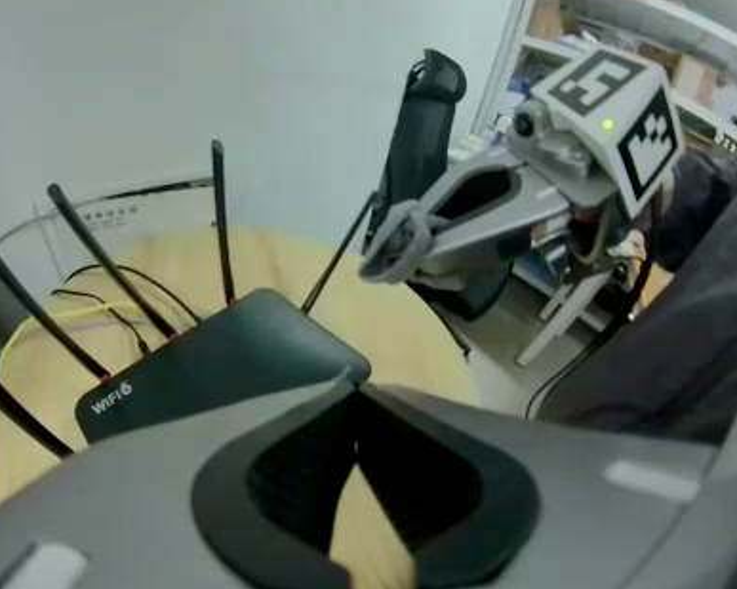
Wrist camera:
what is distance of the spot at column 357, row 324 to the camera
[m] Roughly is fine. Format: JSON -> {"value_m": 0.39}
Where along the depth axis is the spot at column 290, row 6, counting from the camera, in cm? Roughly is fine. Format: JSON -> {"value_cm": 34}
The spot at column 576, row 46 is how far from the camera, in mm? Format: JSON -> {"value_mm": 963}
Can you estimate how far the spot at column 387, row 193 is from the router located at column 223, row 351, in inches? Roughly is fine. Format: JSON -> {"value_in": 30}
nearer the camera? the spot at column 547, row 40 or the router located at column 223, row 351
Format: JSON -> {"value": "router located at column 223, row 351"}
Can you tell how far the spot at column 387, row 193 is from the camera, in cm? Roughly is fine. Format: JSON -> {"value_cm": 89}
